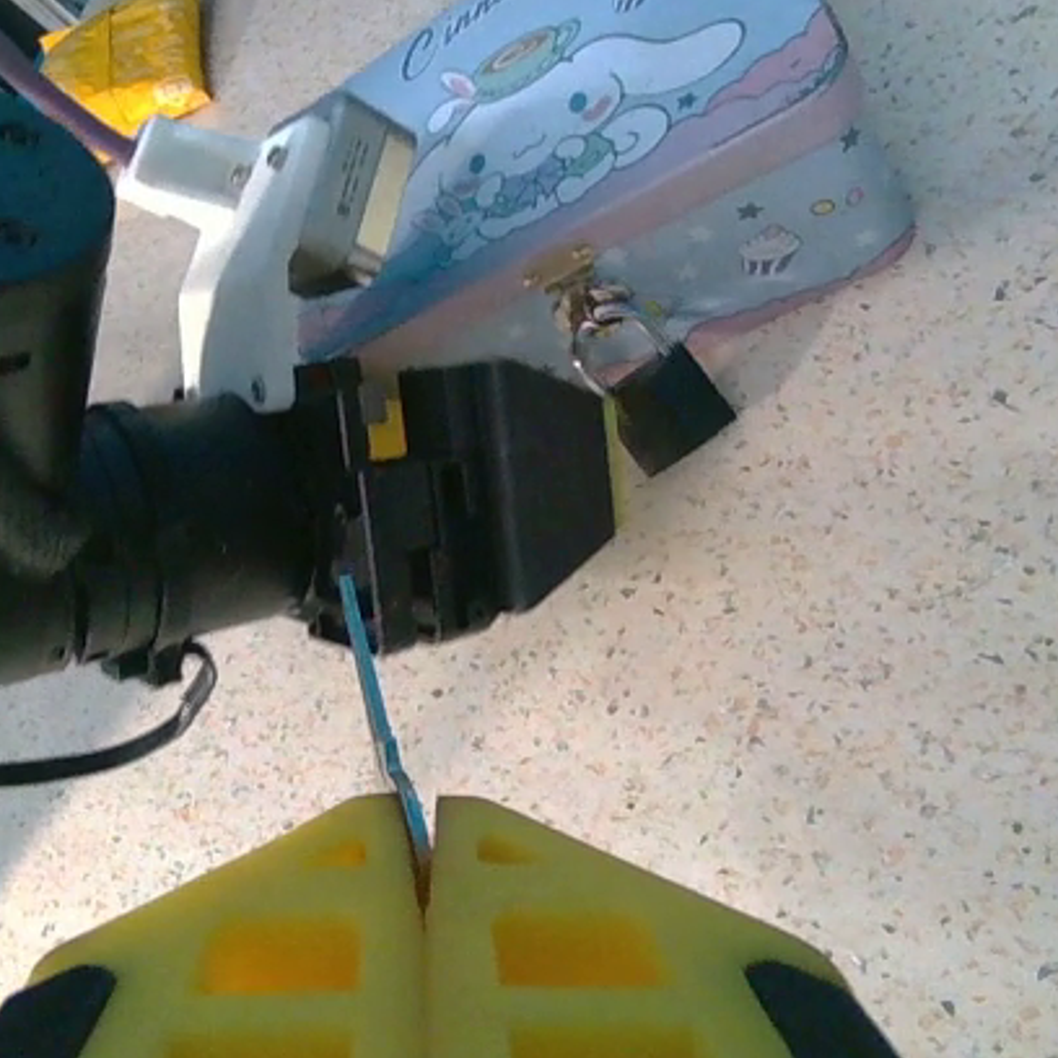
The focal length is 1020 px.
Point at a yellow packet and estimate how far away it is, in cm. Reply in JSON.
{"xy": [128, 63], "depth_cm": 62.6}
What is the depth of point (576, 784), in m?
0.284
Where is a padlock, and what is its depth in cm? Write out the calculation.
Position in the image: (670, 403)
Opposite edges: (592, 314), (695, 448)
Size in the image = √((695 − 592)² + (448 − 314)²) = 169 px
Actual size ≈ 4.9 cm
Distance = focal length × actual size ÷ size in the image = 1020 × 4.9 ÷ 169 = 29.6 cm
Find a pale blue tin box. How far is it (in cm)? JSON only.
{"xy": [641, 97], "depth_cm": 27.3}
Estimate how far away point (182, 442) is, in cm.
22.4
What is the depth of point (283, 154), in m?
0.240
